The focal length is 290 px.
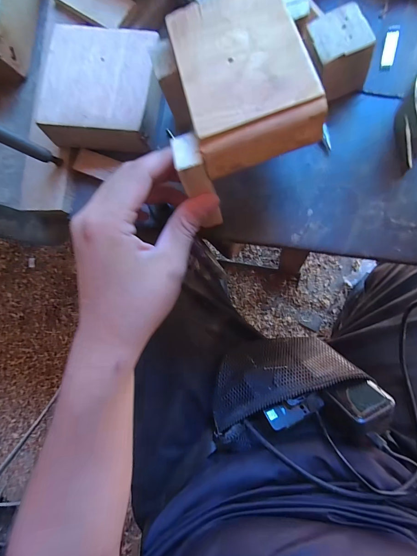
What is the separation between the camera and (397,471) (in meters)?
0.302

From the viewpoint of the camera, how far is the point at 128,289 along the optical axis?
179mm

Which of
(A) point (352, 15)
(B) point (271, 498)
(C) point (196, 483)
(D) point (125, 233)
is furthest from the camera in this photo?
(C) point (196, 483)

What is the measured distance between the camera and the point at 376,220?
0.220 meters

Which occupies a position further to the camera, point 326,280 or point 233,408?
point 326,280

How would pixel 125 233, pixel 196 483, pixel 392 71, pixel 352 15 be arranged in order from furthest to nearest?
pixel 196 483 → pixel 392 71 → pixel 352 15 → pixel 125 233

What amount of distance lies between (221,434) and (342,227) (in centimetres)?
25.8

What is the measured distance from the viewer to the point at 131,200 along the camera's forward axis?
0.180m

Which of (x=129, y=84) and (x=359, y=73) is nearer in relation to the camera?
(x=359, y=73)

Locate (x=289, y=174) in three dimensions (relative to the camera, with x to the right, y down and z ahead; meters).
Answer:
(0.067, -0.085, 0.240)

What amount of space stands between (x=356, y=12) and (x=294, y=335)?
804mm

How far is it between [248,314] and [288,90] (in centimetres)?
80.9

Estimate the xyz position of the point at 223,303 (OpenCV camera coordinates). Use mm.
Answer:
(23, 38, 425)

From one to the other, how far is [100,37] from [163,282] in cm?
22.2

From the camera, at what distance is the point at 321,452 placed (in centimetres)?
29.6

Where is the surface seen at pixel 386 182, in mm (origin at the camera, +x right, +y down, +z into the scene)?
(137, -73, 223)

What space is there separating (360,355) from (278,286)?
0.531 metres

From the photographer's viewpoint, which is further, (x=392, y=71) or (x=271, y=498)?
(x=271, y=498)

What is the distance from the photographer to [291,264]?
0.871 metres

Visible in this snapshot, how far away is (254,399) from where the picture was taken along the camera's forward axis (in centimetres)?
34.0

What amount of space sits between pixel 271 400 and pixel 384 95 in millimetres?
310

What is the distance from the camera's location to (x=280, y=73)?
0.541 feet

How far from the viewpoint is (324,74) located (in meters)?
0.212
